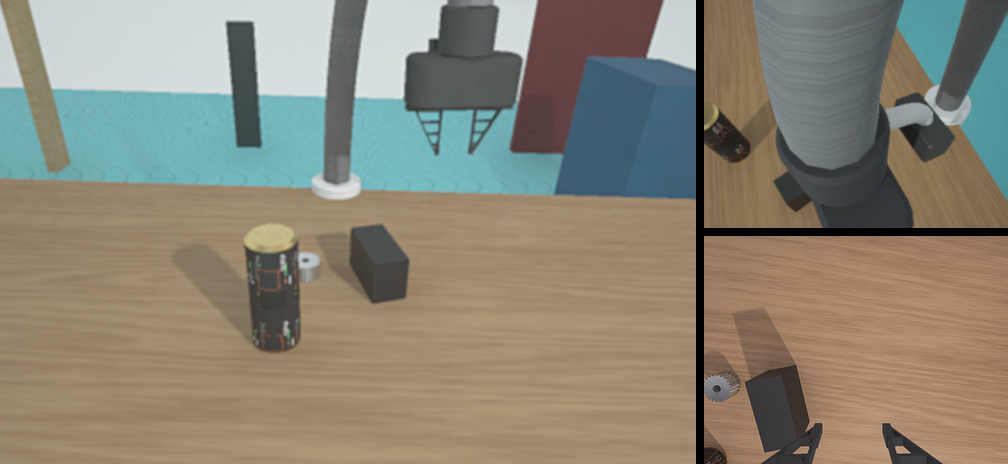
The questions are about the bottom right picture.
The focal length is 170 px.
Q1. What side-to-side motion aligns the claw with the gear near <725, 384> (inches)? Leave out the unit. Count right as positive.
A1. -7.1

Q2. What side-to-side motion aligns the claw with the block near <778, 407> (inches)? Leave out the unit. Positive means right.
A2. -3.7

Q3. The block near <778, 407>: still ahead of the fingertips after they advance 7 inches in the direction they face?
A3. no

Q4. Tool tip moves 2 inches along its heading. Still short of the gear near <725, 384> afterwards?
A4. yes

